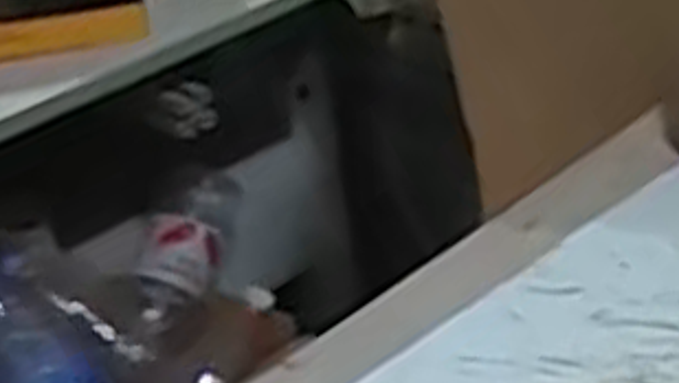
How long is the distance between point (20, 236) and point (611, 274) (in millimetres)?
1028

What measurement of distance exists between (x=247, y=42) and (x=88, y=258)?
0.476 metres

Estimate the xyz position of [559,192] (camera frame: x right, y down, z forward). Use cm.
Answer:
(14.8, 0.1, 92.9)

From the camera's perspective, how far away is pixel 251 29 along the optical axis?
1441 mm

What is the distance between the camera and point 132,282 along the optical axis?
1.743 metres

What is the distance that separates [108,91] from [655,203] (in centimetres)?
65.4

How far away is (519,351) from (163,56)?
0.709 m

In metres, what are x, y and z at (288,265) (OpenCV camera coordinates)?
(-0.069, 0.103, 1.955)

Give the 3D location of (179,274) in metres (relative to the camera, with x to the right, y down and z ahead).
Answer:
(-0.194, 0.101, 1.730)

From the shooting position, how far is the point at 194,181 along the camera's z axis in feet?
5.789

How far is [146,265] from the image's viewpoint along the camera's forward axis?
5.642 feet

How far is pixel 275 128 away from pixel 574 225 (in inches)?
39.28

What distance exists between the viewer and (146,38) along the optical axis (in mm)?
1362

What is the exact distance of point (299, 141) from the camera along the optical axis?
194.1 centimetres

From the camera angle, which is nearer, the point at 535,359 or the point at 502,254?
the point at 535,359

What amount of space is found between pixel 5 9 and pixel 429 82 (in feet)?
1.389

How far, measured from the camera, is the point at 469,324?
0.799m

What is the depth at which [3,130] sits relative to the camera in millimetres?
1333

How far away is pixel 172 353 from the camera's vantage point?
1631mm
